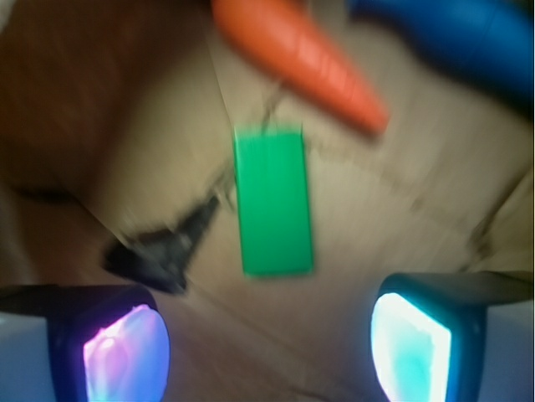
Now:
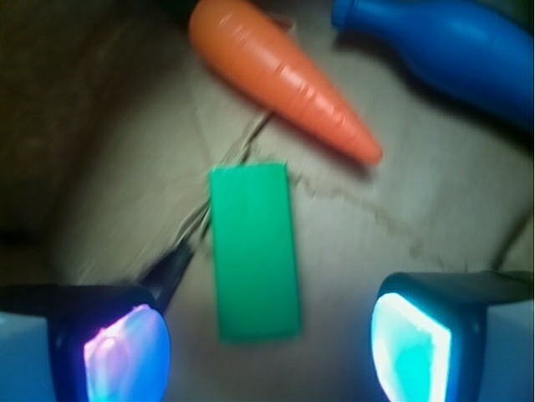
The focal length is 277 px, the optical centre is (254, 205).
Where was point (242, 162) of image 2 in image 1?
[263, 132]
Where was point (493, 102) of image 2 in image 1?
[490, 74]
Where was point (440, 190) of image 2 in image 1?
[441, 154]
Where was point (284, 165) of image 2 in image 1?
[300, 134]
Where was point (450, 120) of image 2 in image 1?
[453, 90]
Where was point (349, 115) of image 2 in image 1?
[358, 87]
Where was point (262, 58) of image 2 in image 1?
[281, 35]
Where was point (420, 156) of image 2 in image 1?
[424, 123]
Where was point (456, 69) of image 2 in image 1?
[457, 43]
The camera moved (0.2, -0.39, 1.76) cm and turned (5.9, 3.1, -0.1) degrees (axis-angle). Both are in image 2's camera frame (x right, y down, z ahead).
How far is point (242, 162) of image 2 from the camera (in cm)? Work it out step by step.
Same point in image 1: (263, 132)
Lens distortion: small
With the camera's turn undone = (263, 132) rotated by (-5.9, -3.1, 0.1) degrees = (248, 162)
Disparity in x = 248 − 242 = 6 px, too small to triangulate
Estimated depth ≈ 12.0 cm
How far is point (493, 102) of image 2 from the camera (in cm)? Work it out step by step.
Same point in image 1: (490, 74)
Lens distortion: too large to triangulate
Estimated depth ≈ 8.9 cm
